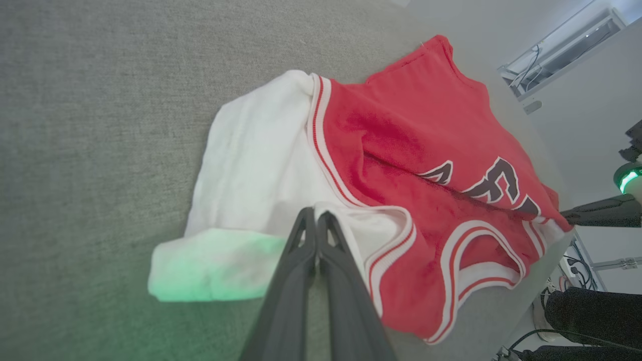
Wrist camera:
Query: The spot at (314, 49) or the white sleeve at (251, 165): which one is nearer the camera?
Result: the white sleeve at (251, 165)
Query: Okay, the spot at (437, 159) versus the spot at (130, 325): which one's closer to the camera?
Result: the spot at (130, 325)
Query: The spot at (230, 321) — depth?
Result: roughly 10.5 cm
